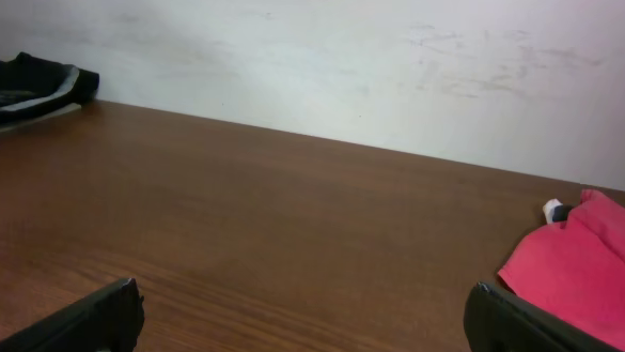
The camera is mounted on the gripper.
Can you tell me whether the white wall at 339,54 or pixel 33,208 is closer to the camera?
Pixel 33,208, it seems.

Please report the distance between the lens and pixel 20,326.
It's about 10.6 inches away.

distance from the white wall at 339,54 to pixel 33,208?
That's roughly 18.9 inches.

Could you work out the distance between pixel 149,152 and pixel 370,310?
Just about 16.5 inches.

